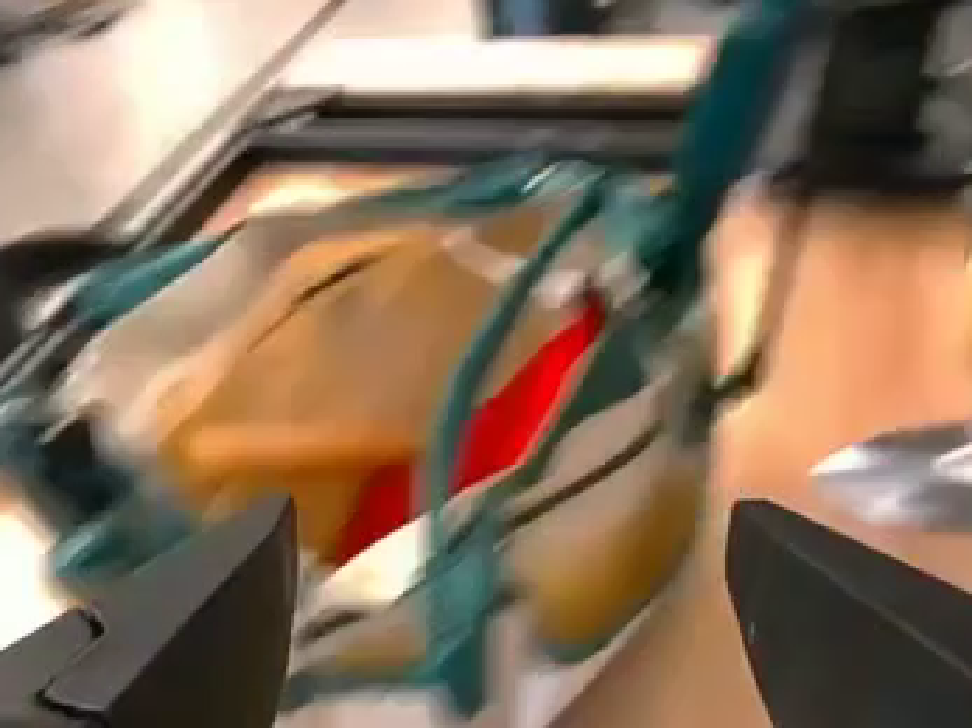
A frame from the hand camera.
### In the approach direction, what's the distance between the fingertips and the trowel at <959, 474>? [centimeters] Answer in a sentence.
In the pointing direction, the distance still to close between the jaws and the trowel at <959, 474> is 20.2 centimeters.

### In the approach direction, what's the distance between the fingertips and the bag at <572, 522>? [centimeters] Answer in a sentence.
In the pointing direction, the distance still to close between the jaws and the bag at <572, 522> is 9.5 centimeters.

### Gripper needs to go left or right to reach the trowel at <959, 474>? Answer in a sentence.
To line up with the trowel at <959, 474>, the gripper must shift right.

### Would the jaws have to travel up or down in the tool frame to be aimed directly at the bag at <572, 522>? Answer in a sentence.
For pointing at the bag at <572, 522>, the required vertical shift in the tool frame is down.

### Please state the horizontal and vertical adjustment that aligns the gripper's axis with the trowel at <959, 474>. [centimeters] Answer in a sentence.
To line the gripper up with the trowel at <959, 474> in its own frame, it should move 18.1 centimeters to the right and 8.4 centimeters down.

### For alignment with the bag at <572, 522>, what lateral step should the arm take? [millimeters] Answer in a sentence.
The left/right displacement of the bag at <572, 522> relative to the tool tip is 23 millimeters to the right.

